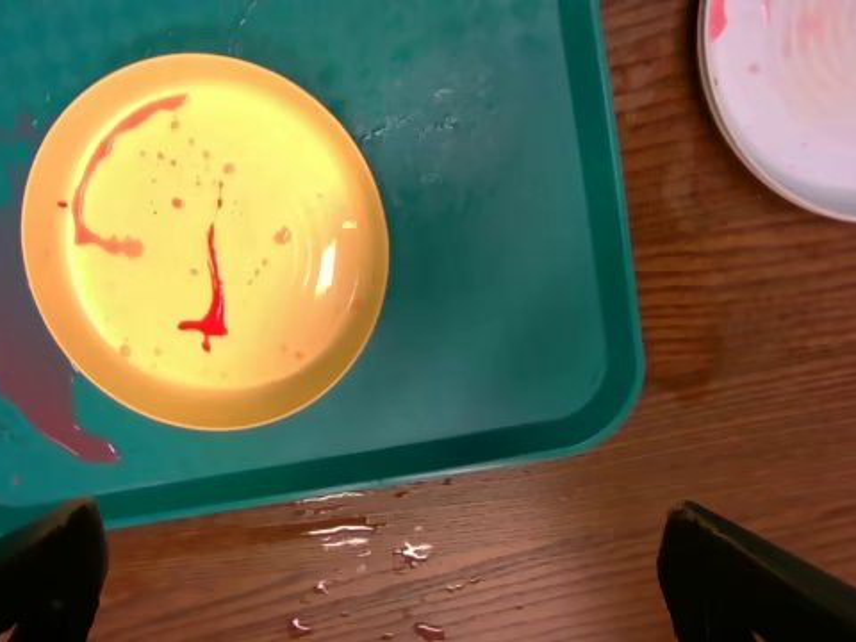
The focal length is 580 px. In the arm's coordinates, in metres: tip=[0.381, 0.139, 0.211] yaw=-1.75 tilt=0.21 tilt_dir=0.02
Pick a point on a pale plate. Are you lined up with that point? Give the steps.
Pale plate: at (849, 98)
Spot straight below the gripper: (400, 297)
Error right in the picture ~ 0.207 m
Error up in the picture ~ 0.097 m
Picture right, in the arm's axes = (cos(yaw), sin(yaw)) = (cos(-1.75), sin(-1.75)) = (-0.178, -0.984)
Picture up, in the arm's axes = (-sin(yaw), cos(yaw)) = (0.984, -0.178)
Move = error right * picture right + error up * picture up = 0.207 * (-0.178, -0.984) + 0.097 * (0.984, -0.178) = (0.059, -0.221) m
Goal = tip + move = (0.381, 0.139) + (0.059, -0.221) = (0.440, -0.082) m
Length of the move = sqrt(0.059**2 + (-0.221)**2) = 0.229 m
Lined up (within 0.02 m)? 0.229 >= 0.02, so no
